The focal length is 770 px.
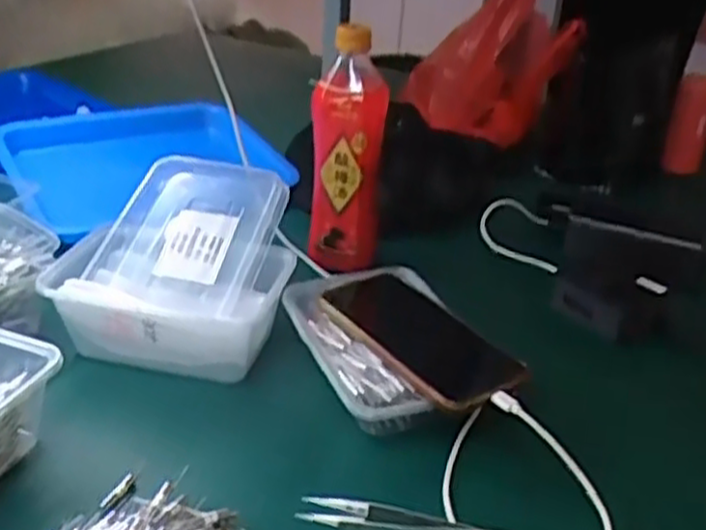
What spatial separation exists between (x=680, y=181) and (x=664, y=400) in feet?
2.04

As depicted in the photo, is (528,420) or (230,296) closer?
(528,420)

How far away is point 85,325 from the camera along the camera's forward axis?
570 mm

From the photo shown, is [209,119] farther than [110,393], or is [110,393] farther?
[209,119]

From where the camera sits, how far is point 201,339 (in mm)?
553

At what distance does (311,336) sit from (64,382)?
0.634 feet

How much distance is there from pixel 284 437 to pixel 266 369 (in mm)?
55

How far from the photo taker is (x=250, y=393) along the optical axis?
1.896ft

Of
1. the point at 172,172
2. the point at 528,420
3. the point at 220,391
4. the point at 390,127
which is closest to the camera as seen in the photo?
the point at 528,420

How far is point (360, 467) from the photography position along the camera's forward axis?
1.781ft

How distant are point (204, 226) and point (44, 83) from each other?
69.8 centimetres

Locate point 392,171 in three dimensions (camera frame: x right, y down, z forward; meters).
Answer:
(0.049, -0.116, 0.962)

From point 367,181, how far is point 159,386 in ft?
0.85

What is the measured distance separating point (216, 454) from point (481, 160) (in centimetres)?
56.8

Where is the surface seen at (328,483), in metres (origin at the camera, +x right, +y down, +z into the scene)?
(-0.017, 0.156, 0.549)

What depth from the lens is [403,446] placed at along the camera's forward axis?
538 millimetres

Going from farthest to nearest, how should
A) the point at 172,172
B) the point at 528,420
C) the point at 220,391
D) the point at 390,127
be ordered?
the point at 390,127 > the point at 172,172 > the point at 220,391 > the point at 528,420

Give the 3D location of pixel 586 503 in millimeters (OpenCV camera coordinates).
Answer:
(146, 149, 482)

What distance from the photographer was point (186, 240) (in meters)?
0.62

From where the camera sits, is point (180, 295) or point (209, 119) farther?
point (209, 119)

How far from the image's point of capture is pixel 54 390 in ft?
1.93

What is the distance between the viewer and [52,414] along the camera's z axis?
0.58 meters

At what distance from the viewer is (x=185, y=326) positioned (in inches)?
21.58
